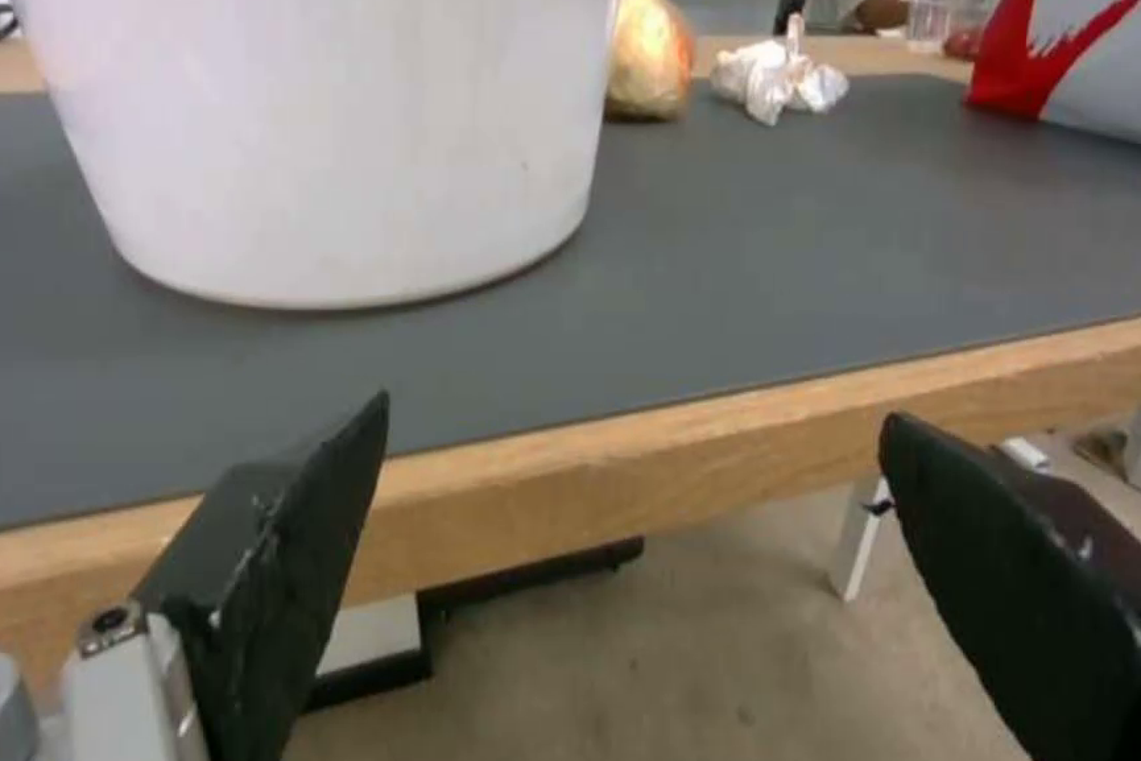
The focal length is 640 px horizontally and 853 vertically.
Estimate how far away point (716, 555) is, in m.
1.328
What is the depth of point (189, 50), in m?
0.162
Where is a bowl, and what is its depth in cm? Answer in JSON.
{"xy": [331, 116], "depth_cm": 17.2}
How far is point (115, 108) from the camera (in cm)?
17.5
